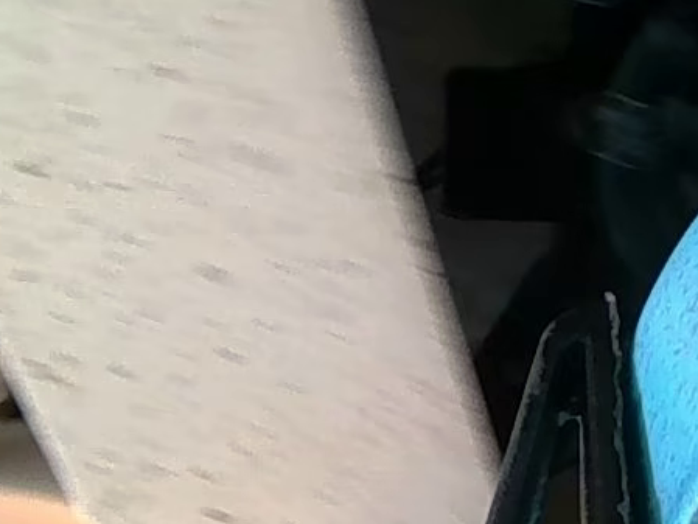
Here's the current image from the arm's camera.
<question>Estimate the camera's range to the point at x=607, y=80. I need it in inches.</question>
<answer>8.3 in</answer>
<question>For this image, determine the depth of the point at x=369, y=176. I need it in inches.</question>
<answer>9.0 in</answer>
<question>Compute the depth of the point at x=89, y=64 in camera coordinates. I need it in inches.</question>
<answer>9.0 in</answer>
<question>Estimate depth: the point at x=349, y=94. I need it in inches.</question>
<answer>8.8 in</answer>
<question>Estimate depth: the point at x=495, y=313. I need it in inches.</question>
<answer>9.1 in</answer>
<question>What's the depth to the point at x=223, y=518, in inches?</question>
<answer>10.1 in</answer>
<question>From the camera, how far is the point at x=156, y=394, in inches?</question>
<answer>9.8 in</answer>
